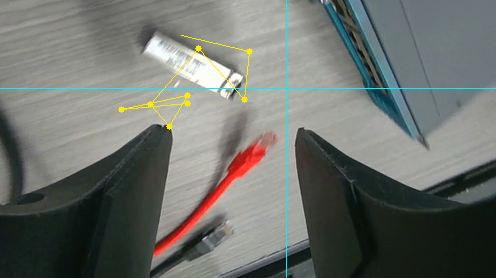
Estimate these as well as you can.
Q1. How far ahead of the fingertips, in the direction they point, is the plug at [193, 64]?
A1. 44 millimetres.

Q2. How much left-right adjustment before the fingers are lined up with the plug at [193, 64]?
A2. 20 millimetres left.

